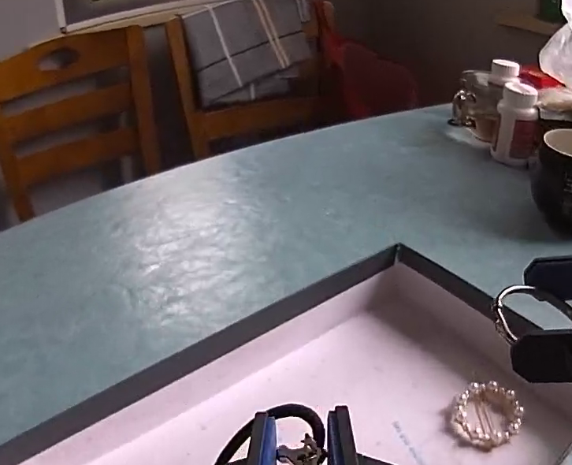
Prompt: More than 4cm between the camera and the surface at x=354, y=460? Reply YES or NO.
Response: YES.

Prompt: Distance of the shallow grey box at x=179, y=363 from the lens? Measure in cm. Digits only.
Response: 24.4

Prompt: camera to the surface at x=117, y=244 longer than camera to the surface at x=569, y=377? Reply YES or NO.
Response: YES.

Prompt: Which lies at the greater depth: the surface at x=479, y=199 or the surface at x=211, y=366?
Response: surface at x=479, y=199

